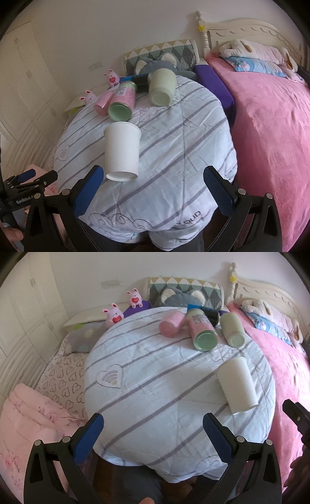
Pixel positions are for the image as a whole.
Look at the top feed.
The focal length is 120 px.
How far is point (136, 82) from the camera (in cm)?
37.4
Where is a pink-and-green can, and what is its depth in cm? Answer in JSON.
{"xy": [121, 102], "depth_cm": 28.2}
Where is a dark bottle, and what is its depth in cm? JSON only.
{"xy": [139, 81], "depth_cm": 36.8}
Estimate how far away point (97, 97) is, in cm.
51.5
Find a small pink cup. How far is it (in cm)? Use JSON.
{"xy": [103, 102], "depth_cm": 34.6}
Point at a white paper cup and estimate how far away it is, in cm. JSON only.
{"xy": [122, 151], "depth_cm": 17.8}
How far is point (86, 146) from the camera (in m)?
0.294
